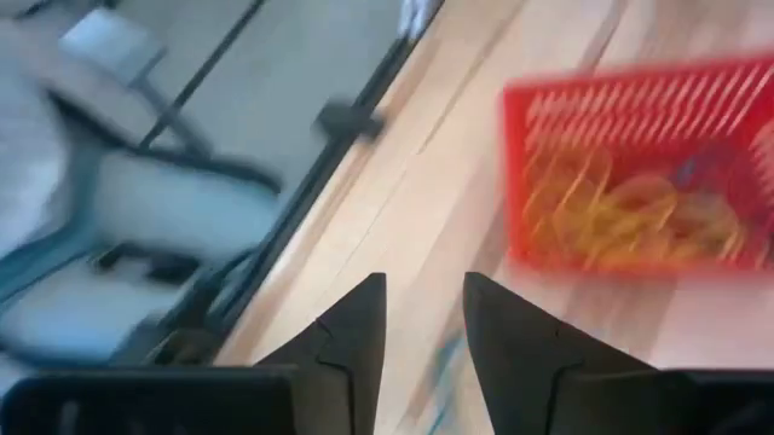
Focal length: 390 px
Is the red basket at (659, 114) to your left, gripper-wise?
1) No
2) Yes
1
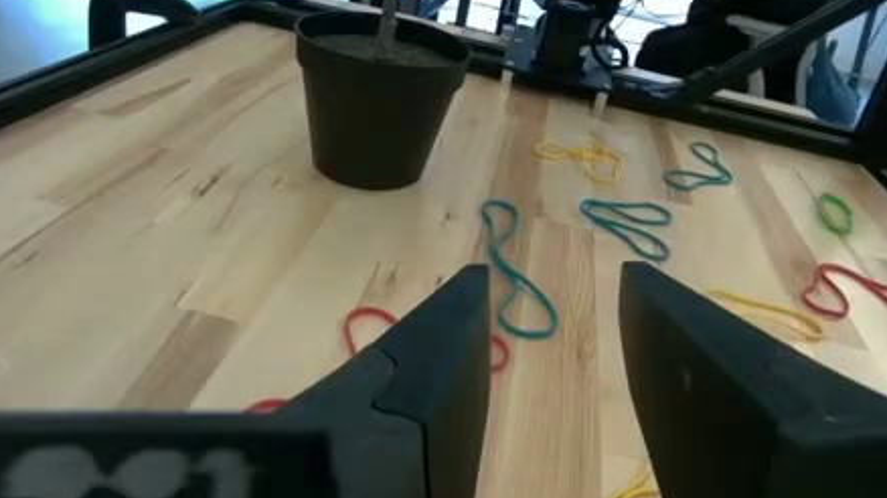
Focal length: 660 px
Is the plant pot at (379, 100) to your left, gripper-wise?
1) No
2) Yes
2
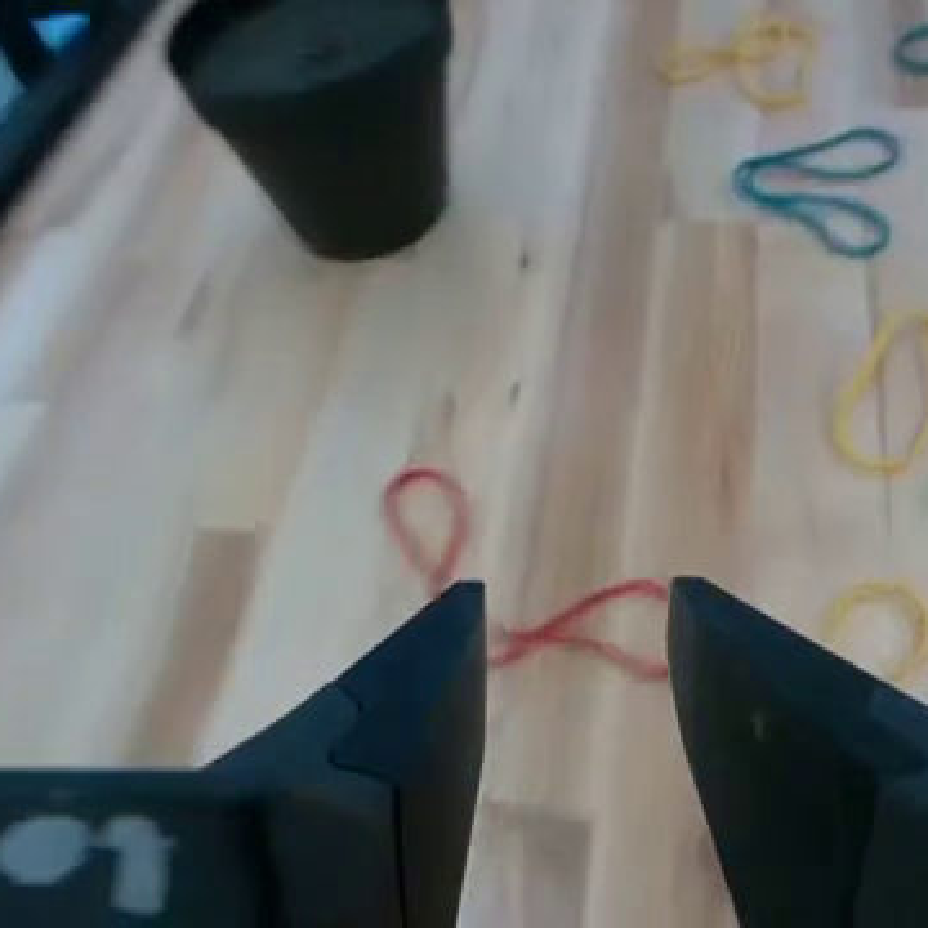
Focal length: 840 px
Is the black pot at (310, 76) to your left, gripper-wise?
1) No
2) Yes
2
